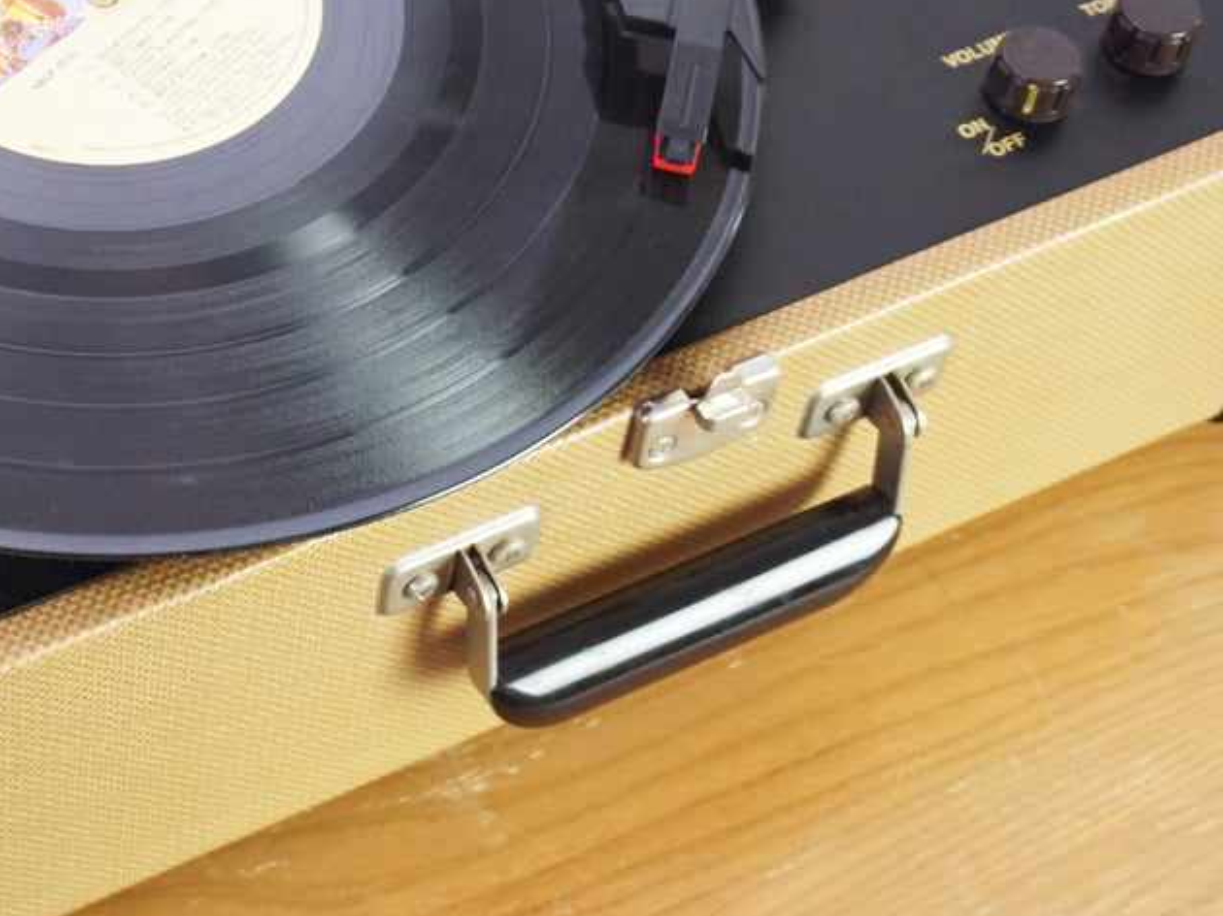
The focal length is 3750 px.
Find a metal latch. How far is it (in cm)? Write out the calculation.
Position in the image: (703, 414)
Edge pixels: (624, 455), (781, 377)
Apparent span = sqrt((781 - 624)**2 + (455 - 377)**2) = 175 px
Physical span ~ 3.8 cm
Depth = focal length * physical span / apparent span = 3750 * 3.8 / 175 = 81.4 cm
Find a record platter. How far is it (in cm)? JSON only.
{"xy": [146, 152], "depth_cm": 82.8}
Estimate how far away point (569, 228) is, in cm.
80.4
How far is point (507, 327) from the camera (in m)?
0.79
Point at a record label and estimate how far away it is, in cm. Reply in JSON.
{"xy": [101, 4], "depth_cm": 86.6}
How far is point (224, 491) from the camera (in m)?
0.76
